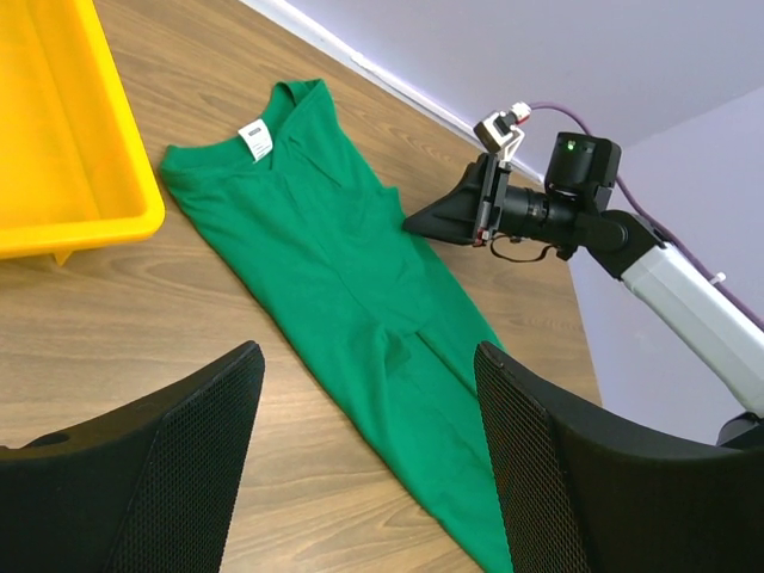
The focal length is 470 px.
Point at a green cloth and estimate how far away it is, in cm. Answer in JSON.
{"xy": [303, 221], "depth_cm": 44.2}
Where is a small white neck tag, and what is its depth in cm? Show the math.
Pixel: (256, 134)
Opposite edges: (250, 124), (266, 153)
Size in pixels = √((266 - 250)² + (153 - 124)²) = 33 px
Real size ≈ 2.8 cm
Distance from the camera = focal length × real size / size in pixels = 470 × 2.8 / 33 = 39.9 cm
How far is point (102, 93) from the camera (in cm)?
28.2
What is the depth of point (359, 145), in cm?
55.1
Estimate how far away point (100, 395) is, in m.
0.288
